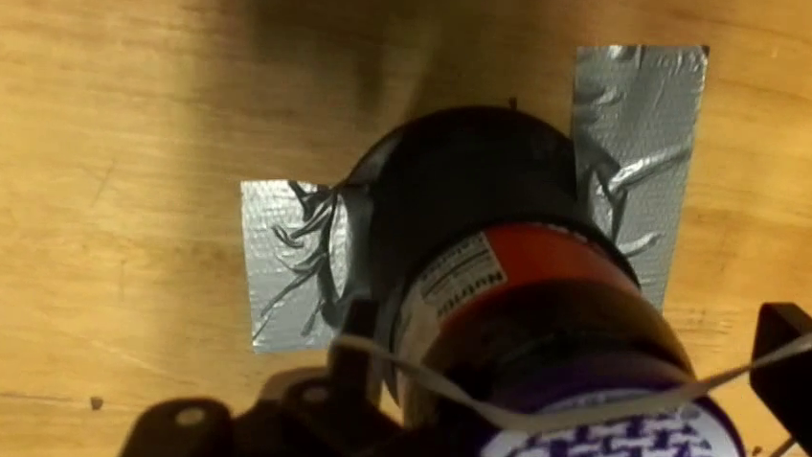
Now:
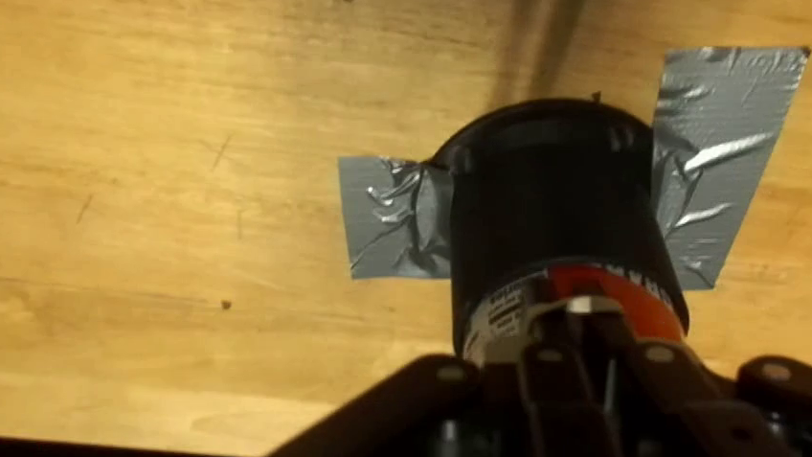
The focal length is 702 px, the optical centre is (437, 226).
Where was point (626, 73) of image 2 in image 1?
[539, 75]
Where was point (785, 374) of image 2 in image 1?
on the gripper
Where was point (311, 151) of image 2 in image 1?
[211, 177]
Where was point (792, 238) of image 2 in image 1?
[725, 273]
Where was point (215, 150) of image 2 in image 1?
[98, 177]
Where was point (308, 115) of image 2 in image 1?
[209, 129]
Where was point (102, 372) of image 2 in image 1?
out of view
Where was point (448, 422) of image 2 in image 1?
on the gripper
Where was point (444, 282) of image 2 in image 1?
hidden
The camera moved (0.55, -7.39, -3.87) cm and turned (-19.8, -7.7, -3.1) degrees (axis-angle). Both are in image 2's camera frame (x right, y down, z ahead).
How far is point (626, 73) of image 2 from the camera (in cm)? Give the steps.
In image 1: (539, 75)
Lens distortion: small
Without the rotation = (539, 75) rotated by (19.8, 7.7, 3.1) degrees = (680, -212)
Shift in y = -212 - 73 = -285 px
Pixels from centre = -212 - 226 = -438 px
Depth = (focal length * move down - pixels from centre * move ahead) / shift = (702 * (-7.39) - (-438) * (-3.87)) / (-285) = (-5187.78 - 1695.06) / (-285) = -6882.84 / (-285) = 24.2 cm
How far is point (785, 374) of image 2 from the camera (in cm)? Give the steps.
In image 1: it moves with the camera, so can't triangulate
Depth: about 11.9 cm
